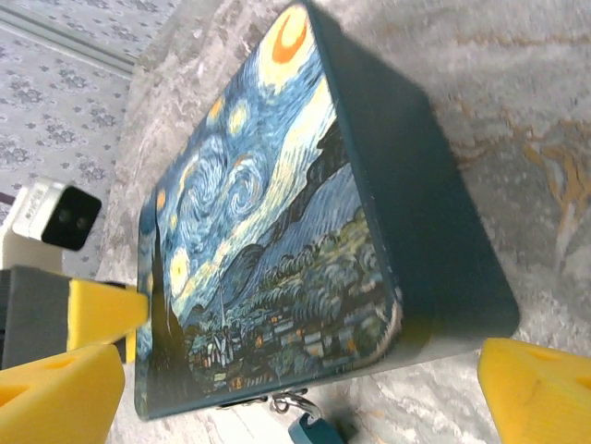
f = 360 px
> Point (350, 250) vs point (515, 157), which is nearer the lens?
Closer: point (350, 250)
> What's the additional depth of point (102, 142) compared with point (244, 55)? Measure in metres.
Roughly 0.409m.
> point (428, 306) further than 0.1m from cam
Nope
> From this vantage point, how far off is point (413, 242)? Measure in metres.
0.091m or so.
